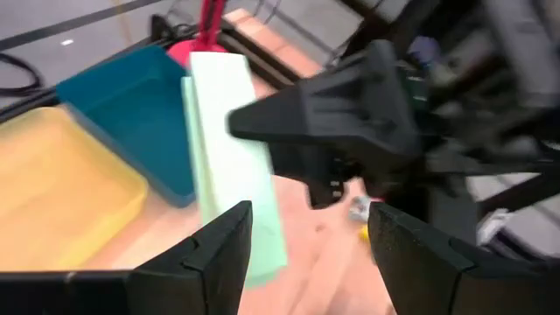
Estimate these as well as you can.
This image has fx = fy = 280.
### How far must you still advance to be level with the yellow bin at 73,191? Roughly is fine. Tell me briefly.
Looks like 10 inches.

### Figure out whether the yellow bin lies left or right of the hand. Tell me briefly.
Left!

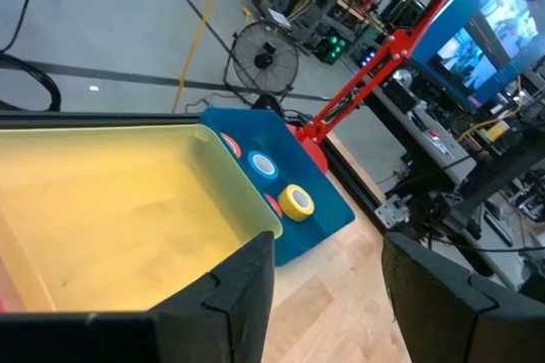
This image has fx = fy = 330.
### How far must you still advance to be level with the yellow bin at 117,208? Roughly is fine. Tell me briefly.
Looks like 9 inches.

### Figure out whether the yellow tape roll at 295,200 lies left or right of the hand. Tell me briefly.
Left!

